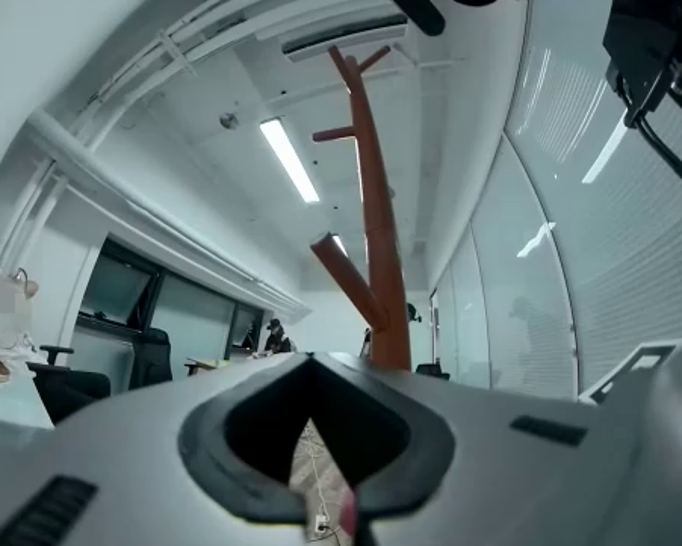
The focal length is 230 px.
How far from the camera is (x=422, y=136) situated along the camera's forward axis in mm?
2489

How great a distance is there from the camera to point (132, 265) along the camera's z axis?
209.8 centimetres

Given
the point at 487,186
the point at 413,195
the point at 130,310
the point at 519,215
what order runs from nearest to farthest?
the point at 519,215 < the point at 487,186 < the point at 130,310 < the point at 413,195

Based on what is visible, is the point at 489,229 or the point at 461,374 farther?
the point at 461,374

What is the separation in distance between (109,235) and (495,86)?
12.042ft

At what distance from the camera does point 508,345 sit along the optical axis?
5.749 feet

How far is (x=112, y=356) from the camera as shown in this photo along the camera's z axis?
186.6 cm

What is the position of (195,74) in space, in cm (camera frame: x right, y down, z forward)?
(-105.5, -147.4, 112.4)

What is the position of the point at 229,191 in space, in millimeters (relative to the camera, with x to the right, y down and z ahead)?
(-1713, -1247, 3107)

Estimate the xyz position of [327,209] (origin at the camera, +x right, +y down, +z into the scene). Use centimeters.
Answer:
(-22.7, -111.5, 390.5)

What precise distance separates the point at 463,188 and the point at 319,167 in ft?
6.108

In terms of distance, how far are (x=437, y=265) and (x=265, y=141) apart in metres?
3.502

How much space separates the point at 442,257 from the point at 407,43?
10.188 ft

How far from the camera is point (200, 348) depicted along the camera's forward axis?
3194 millimetres

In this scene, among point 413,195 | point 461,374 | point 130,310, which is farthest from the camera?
point 413,195

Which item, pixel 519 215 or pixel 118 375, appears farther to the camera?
pixel 118 375

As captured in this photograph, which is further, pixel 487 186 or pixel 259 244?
pixel 259 244

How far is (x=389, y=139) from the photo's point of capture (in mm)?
2531

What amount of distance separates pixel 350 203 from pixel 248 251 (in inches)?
76.31

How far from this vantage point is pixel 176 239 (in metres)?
2.169

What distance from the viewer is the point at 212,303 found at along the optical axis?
11.529 ft

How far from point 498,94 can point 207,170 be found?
331.8cm

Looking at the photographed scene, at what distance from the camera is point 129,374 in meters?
2.046
